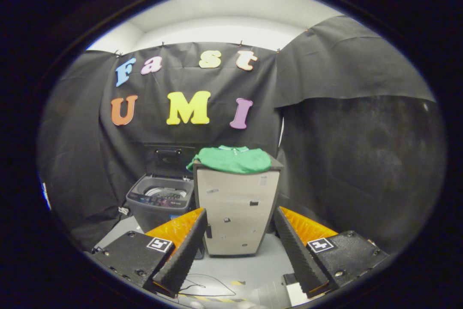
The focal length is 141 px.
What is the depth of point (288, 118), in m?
1.023
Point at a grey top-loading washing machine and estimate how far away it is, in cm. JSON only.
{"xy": [159, 205], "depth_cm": 57.5}
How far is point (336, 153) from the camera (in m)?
0.595
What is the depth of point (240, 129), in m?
1.210
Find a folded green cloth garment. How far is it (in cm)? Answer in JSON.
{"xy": [231, 159], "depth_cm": 60.2}
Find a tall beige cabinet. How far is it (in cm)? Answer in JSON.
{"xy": [236, 210], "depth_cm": 63.9}
